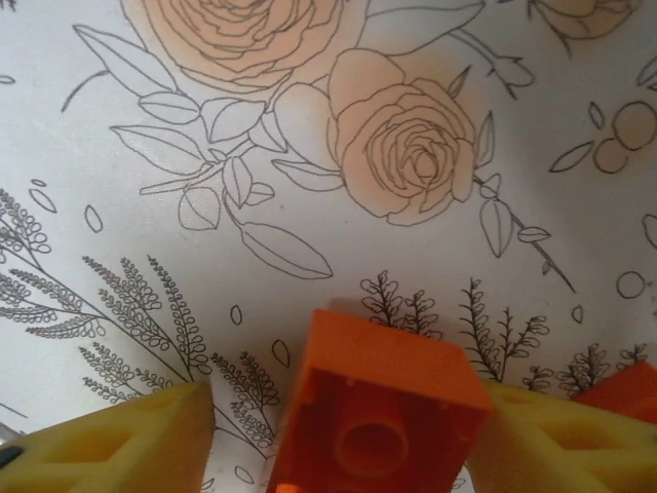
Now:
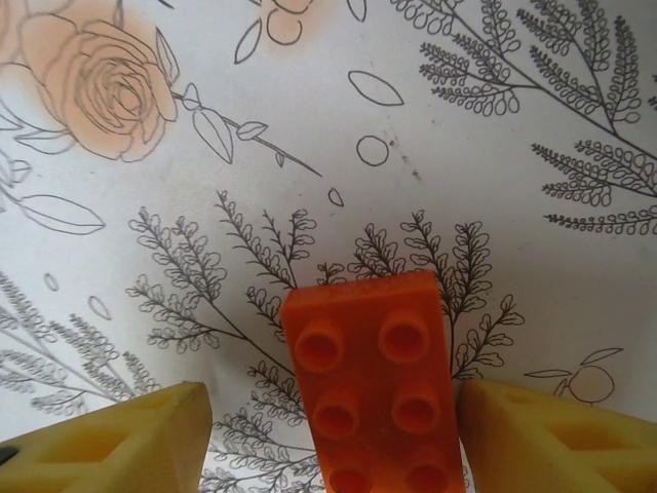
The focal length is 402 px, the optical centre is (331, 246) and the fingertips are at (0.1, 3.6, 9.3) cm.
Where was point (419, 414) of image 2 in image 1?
out of view
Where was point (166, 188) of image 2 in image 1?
[420, 260]
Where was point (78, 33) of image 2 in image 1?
[403, 84]
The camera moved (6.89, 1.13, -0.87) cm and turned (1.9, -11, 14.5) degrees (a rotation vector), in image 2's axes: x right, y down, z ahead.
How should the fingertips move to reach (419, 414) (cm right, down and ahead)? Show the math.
Same point in image 1: out of view, so can't triangulate
Depth by eye ≈ 8.0 cm
Right of the camera = (x - centre x) · depth / focal length = (419 - 331) · 8.0 / 402 = 1.8 cm
Down from the camera = (y - centre y) · depth / focal length = (414 - 246) · 8.0 / 402 = 3.3 cm
From the fingertips = (right, down, depth) - fingertips = (1.8, 3.3, 8.0) - (0.1, 3.6, 9.3) = (1.7, -0.3, -1.3) cm
Is that point where the fingertips would close? yes
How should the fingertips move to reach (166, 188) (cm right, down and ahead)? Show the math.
Same point in image 1: (420, 260)
Lens distortion: small
With the camera's turn undone = (420, 260) rotated by (-1.9, 11, -14.5) degrees = (507, 240)
Disparity in x = 507 - 166 = 341 px
Pixels from centre = 507 - 331 = 176 px
Depth = (focal length · move right - pixels from centre · move ahead) / disparity = (402 · 6.89 - 176 · (-0.87)) / 341 = (2769.78 - (-153.12)) / 341 = 2922.9 / 341 = 8.6 cm
Right of the camera = (x - centre x) · depth / focal length = (166 - 331) · 8.6 / 402 = -3.5 cm
Down from the camera = (y - centre y) · depth / focal length = (188 - 246) · 8.6 / 402 = -1.2 cm
From the fingertips = (right, down, depth) - fingertips = (-3.5, -1.2, 8.6) - (0.1, 3.6, 9.3) = (-3.6, -4.8, -0.7) cm
Is that point where the fingertips would close? no
